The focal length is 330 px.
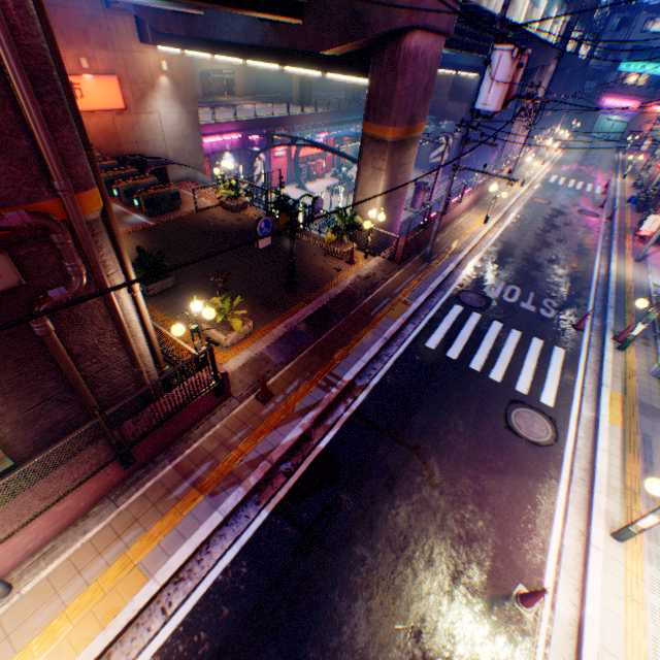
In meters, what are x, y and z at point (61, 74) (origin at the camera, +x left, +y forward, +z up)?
(3.94, 4.84, 3.74)

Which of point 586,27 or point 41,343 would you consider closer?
point 41,343

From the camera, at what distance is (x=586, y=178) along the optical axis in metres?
32.2

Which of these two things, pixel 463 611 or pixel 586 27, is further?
pixel 586 27

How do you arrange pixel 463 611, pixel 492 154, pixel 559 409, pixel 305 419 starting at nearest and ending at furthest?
1. pixel 463 611
2. pixel 305 419
3. pixel 559 409
4. pixel 492 154

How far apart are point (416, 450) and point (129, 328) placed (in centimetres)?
724

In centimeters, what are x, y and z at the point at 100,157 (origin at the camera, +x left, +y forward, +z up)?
(1341, 1928, 1009)

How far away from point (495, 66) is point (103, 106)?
805 inches

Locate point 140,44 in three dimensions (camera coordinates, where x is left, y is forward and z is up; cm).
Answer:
(1093, 1906, 1647)

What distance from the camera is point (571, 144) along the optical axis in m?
47.4

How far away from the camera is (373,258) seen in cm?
1495

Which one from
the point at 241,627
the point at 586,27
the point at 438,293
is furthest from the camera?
the point at 586,27

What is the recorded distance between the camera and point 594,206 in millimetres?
25422

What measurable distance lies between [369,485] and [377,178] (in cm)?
1187

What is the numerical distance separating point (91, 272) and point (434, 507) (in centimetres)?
835

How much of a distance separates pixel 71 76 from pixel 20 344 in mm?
19518

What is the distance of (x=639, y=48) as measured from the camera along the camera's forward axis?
48469mm

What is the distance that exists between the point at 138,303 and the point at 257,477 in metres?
4.72

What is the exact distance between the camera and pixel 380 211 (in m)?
14.8

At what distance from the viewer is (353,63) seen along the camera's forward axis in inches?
513

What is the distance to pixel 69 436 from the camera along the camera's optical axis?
5141mm

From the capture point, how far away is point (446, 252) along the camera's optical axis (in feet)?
54.2

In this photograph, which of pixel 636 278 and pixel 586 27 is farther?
pixel 586 27
